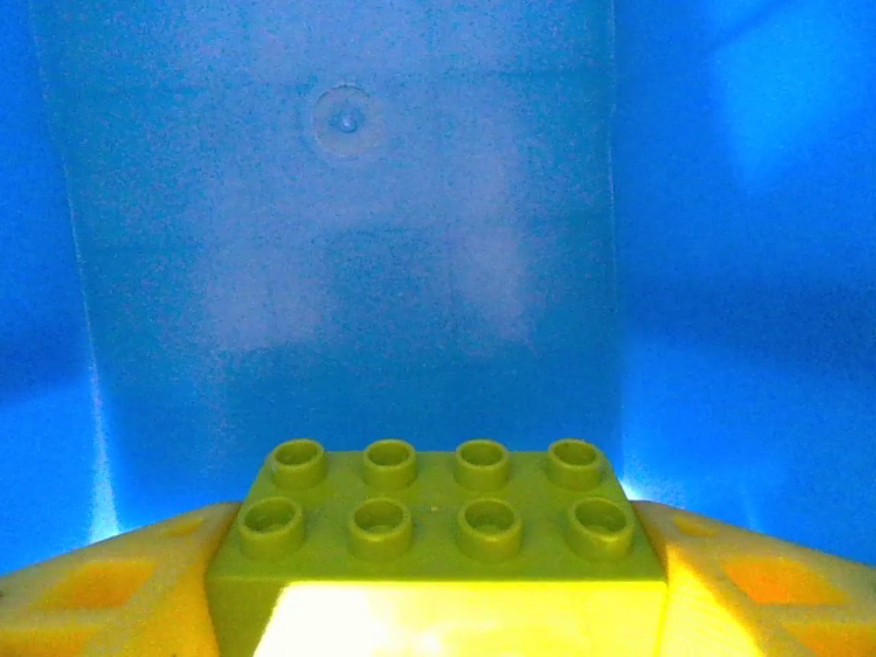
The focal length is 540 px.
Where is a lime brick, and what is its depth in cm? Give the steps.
Position in the image: (390, 548)
Edge pixels: (220, 548), (650, 546)
Apparent span = √((650 - 220)² + (548 - 546)²) = 430 px
Actual span ≈ 6.3 cm
Distance = focal length × actual span / apparent span = 540 × 6.3 / 430 = 7.9 cm
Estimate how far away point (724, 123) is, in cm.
9.1
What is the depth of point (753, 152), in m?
0.09
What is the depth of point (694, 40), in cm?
9.7
